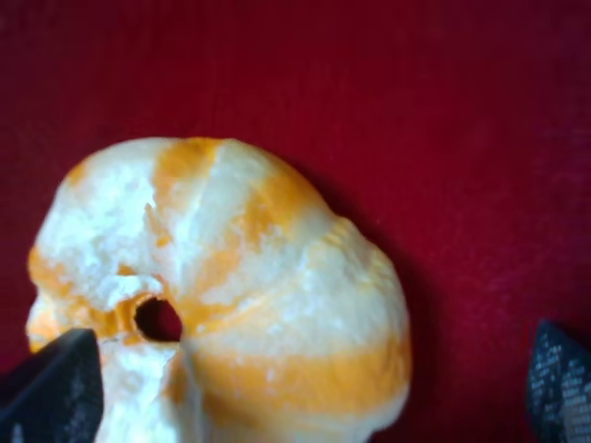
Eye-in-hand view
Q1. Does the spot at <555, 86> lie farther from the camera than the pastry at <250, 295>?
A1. yep

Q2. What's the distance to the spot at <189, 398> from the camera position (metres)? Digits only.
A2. 0.134

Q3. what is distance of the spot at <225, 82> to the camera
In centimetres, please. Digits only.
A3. 16.5

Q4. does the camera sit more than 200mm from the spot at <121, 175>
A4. nope

